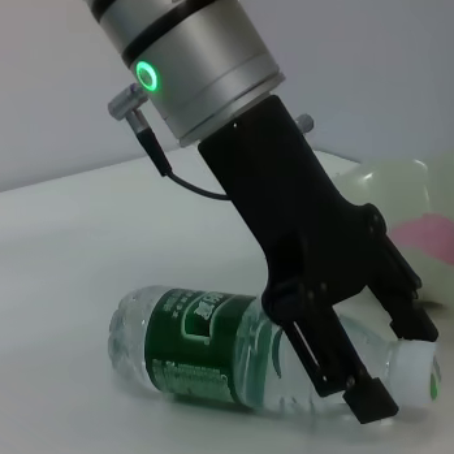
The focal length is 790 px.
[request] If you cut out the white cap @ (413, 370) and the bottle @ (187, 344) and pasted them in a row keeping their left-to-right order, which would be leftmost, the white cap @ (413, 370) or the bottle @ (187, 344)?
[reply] the bottle
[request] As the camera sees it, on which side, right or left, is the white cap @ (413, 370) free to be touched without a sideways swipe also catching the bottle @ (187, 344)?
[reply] right
